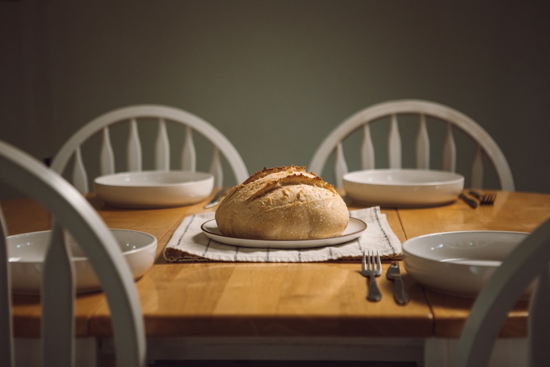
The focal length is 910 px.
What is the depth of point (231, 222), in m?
1.55
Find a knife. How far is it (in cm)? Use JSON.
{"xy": [399, 284], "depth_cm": 132.2}
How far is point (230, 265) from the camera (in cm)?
145.9
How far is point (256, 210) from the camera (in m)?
1.53
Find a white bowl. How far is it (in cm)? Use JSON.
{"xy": [84, 271], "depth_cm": 128.3}
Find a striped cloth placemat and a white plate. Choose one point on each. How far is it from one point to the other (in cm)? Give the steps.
Striped cloth placemat: at (217, 251), depth ≈ 152.2 cm
White plate: at (285, 244), depth ≈ 151.8 cm
Gap across the image ≈ 11.3 cm
Depth gap = 152.2 - 151.8 = 0.4 cm
Distance = sqrt(gap across the image^2 + depth gap^2) = sqrt(11.3^2 + 0.4^2) = 11.3 cm
